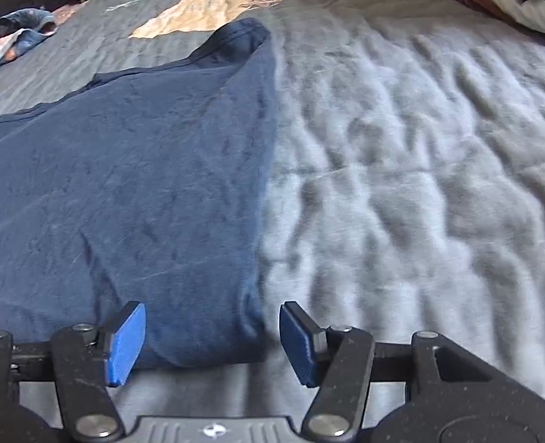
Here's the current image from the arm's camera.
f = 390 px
Question: distance point column 148, row 64 and point column 270, row 351
(A) 0.774 meters (B) 0.538 meters (C) 1.113 meters (D) 0.374 meters
Answer: D

Question: Need the farther of point column 497, row 107 and point column 270, row 351 from the camera.
(A) point column 270, row 351 (B) point column 497, row 107
Answer: B

Question: Is it point column 146, row 107 or point column 292, row 317 that's closer to the camera?
(A) point column 146, row 107 (B) point column 292, row 317
Answer: B

Question: Not the pixel distance, the real one: how far is point column 368, row 136 from point column 220, row 143?
(A) 0.147 meters (B) 0.092 meters (C) 0.376 meters (D) 0.235 meters
Answer: B

Question: Compared with point column 148, row 64, is point column 368, row 136 farther from the camera?
(A) No (B) Yes
Answer: A

Question: Tell me the distance between point column 292, row 317 and point column 497, row 107.
(A) 0.309 meters (B) 0.210 meters
Answer: B

Question: please estimate depth for point column 220, row 143
(A) 0.136 meters (B) 0.238 meters
Answer: B

